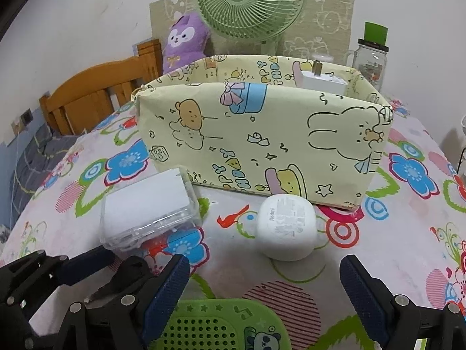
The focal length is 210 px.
Prompt: How far would I have to move to get from the white charger located at column 287, row 232 to the yellow cartoon storage box located at column 233, row 120 in a straight line (cm)?
Response: It comes to 8.2cm.

Prompt: What's the minimum gripper opening that fits around the white charger located at column 287, row 232 (cm)?
Response: The white charger located at column 287, row 232: about 4.2cm.

Prompt: Depth of the yellow cartoon storage box from the viewer (cm)?
Response: Roughly 12.7cm.

Prompt: Which is the far one, the purple plush toy or the white charger located at column 287, row 232?
Response: The purple plush toy is the more distant one.

